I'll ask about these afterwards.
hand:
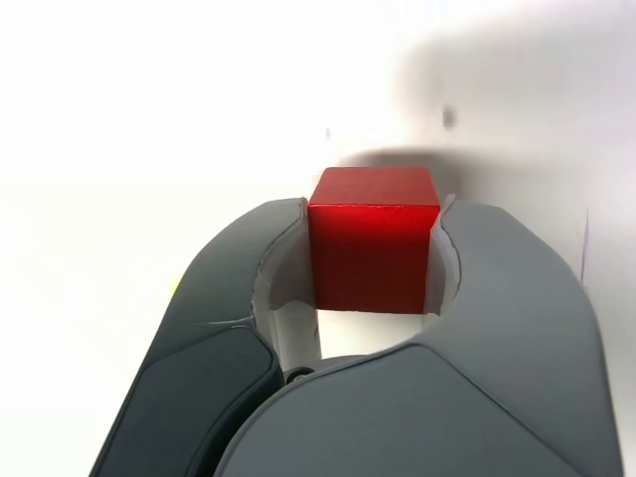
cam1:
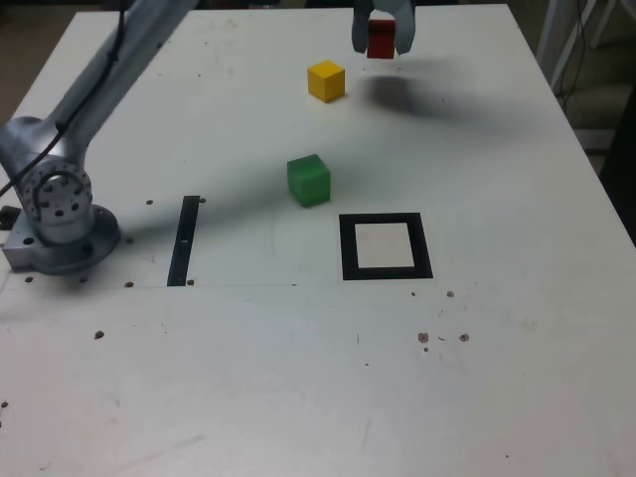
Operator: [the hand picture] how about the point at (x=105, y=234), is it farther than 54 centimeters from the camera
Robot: no
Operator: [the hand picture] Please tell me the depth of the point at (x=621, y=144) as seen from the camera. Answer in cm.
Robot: It's about 17.6 centimeters away.
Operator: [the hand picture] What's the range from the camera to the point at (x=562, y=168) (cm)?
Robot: 18.4 centimeters.
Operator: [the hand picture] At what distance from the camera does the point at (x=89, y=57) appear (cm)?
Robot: I'd say 20.0 centimeters.
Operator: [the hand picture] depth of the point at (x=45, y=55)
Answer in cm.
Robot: It's 20.3 centimeters away.
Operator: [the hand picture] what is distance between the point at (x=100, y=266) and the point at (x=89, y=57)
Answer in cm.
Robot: Straight line: 12.8 centimeters.
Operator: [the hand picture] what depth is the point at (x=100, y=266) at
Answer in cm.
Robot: It's 25.7 centimeters away.
